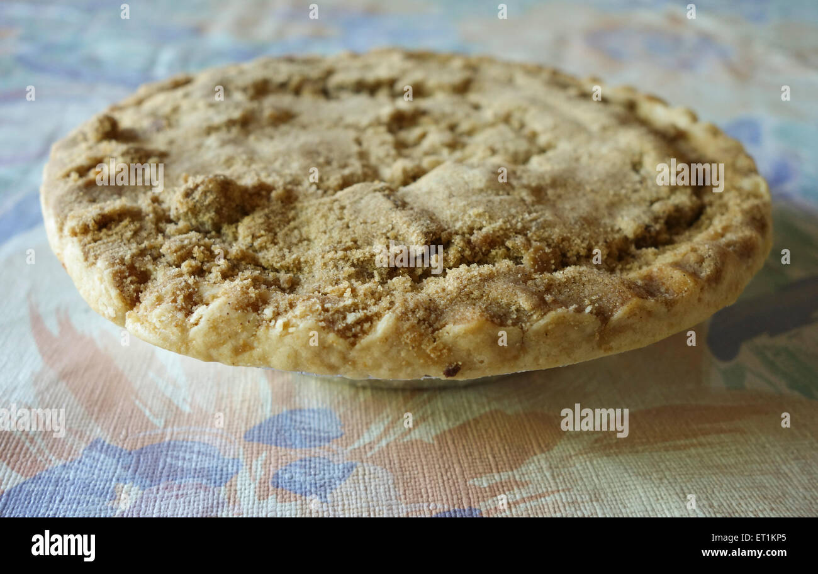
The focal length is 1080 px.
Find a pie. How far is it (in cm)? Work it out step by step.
Pixel: (399, 216)
Edges: (46, 211), (767, 220)
Span in pixels = √((767 − 46)² + (220 − 211)²) = 721 px
Actual span ≈ 24.0 cm
Depth = focal length × actual span / span in pixels = 1080 × 24.0 / 721 = 36.0 cm
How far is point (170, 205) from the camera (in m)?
0.361
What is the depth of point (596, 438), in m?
0.350
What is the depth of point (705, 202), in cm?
38.8
